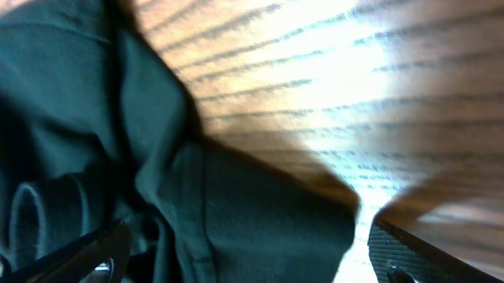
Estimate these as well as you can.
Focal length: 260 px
(1) My fingers vs the cloth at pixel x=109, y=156: how far apart, left to right? (in inches)
Solution: left by 2.8 inches
(2) How much more must the gripper move forward for its fingers to be level with the cloth? (in inches)
Solution: about 1.6 inches
(3) To get the cloth straight ahead of the gripper, up or down in its camera view?
Solution: up
